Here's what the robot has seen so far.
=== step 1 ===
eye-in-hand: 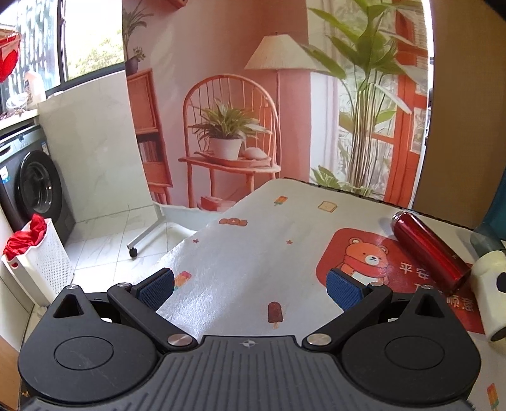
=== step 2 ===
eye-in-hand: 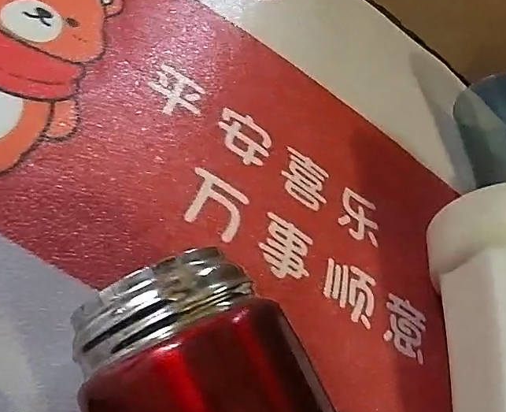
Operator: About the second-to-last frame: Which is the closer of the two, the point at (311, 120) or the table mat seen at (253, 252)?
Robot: The table mat seen at (253, 252).
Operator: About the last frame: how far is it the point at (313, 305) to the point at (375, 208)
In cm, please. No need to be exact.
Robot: 8cm.
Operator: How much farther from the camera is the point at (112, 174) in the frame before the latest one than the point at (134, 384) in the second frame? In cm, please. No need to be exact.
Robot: 127cm.
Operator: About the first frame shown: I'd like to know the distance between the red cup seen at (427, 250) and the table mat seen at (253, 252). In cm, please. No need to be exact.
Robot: 32cm.
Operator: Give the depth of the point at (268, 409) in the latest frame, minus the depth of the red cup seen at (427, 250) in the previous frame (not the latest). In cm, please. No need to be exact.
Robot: -21cm.
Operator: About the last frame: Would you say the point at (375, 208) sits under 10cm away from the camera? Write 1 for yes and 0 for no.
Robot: 0
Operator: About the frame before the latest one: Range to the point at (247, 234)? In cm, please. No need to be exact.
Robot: 46cm.
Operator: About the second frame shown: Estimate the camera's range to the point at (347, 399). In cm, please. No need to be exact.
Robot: 22cm.
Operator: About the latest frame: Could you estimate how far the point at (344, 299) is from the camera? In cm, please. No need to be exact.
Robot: 24cm.
